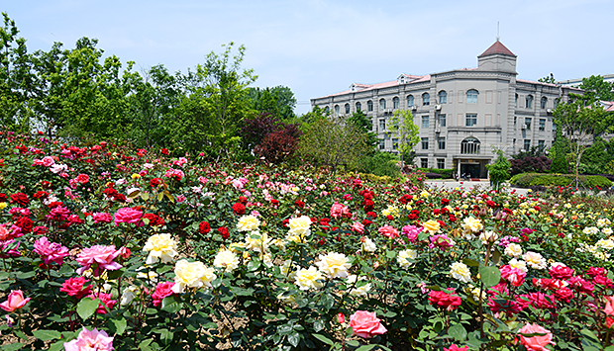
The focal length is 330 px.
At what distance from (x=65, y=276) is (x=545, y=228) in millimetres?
4670

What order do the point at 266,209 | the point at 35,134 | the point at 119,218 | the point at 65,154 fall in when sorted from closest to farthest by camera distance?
the point at 119,218 < the point at 266,209 < the point at 65,154 < the point at 35,134

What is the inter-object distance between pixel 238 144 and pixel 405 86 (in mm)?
29756

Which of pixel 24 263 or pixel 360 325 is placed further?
pixel 24 263

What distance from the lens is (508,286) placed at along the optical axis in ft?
7.60

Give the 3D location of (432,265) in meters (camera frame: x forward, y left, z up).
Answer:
(2.74, -1.03, -0.74)

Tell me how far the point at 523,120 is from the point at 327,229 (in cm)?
4917

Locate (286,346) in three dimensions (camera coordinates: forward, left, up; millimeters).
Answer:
(2037, 124, -1050)

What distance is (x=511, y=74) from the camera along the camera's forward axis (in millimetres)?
40844

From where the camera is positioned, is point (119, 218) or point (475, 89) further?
point (475, 89)

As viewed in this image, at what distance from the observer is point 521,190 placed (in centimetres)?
2383

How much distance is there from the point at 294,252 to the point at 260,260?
18.4 inches

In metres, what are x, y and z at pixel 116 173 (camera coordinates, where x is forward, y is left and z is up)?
(5.73, 3.28, 0.03)

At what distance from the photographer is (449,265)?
2.89m

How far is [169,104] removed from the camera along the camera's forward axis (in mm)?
25359

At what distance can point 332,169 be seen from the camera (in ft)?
55.0

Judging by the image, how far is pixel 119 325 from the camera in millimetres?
1544

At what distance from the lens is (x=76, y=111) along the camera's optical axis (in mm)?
23609

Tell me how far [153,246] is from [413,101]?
157ft

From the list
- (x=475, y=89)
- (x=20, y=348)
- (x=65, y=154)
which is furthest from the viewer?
(x=475, y=89)

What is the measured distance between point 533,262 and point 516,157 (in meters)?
44.7

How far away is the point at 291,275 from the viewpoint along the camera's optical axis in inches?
94.7

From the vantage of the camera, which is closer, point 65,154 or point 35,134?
point 65,154
